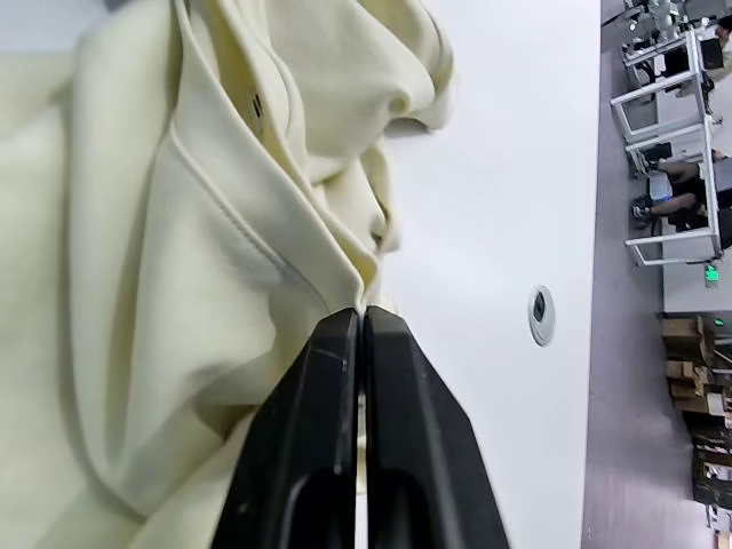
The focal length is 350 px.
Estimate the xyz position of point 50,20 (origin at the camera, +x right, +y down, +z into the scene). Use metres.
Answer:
(-0.091, -0.080, 0.097)

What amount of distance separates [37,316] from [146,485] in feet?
0.177

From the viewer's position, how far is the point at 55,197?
91mm

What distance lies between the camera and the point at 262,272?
0.104 metres

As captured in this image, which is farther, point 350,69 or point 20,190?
point 350,69

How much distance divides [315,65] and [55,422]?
5.48 inches

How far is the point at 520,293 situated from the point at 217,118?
269mm

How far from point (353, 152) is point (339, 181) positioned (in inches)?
0.51

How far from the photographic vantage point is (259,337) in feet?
0.345

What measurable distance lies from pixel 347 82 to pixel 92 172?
90 millimetres

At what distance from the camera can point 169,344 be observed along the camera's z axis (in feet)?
0.302

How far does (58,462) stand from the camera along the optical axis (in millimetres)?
91

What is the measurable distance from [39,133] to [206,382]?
0.263 ft

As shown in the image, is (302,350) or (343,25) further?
(343,25)

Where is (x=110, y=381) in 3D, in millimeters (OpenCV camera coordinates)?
(-67, 23, 91)

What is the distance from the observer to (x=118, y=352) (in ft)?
0.302

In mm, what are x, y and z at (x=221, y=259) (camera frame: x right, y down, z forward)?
(-41, -10, 98)

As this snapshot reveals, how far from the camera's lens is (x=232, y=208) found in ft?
0.321

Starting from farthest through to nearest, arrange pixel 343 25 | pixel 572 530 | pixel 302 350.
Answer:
1. pixel 572 530
2. pixel 343 25
3. pixel 302 350

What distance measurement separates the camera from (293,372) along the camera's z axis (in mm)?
69

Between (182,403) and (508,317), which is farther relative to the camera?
(508,317)

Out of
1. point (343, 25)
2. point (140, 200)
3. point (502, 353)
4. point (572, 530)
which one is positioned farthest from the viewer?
point (572, 530)

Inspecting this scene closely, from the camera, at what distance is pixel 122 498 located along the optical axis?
96mm
